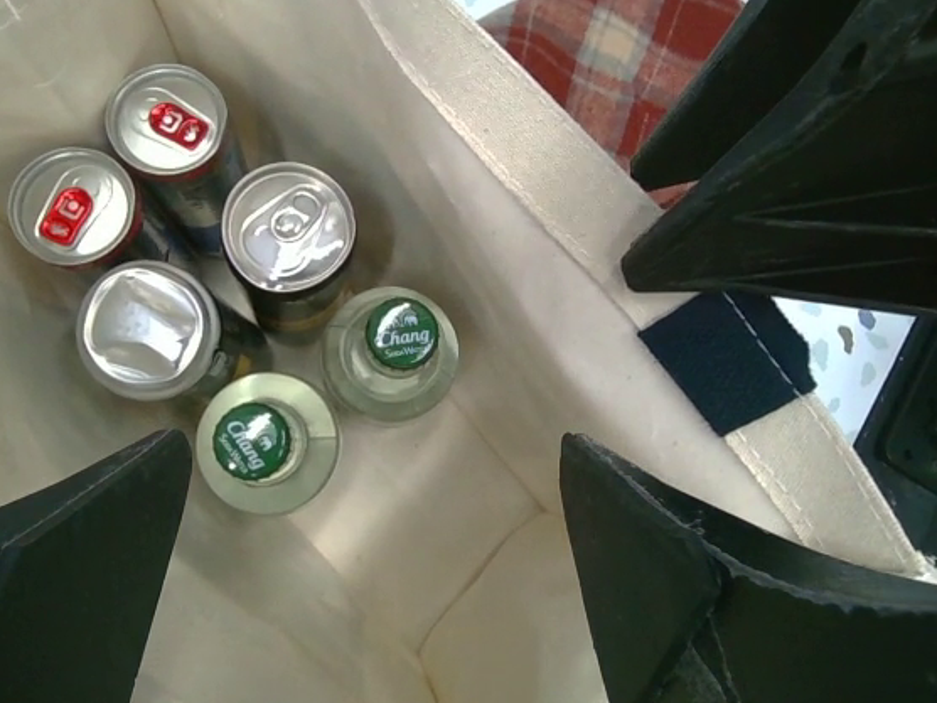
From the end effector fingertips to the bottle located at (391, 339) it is 10 cm.
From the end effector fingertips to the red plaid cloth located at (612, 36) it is 38 cm.
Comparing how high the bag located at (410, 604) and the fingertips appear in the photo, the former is lower.
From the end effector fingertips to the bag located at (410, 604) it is 27 cm.
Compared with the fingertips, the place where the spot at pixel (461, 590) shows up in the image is lower.
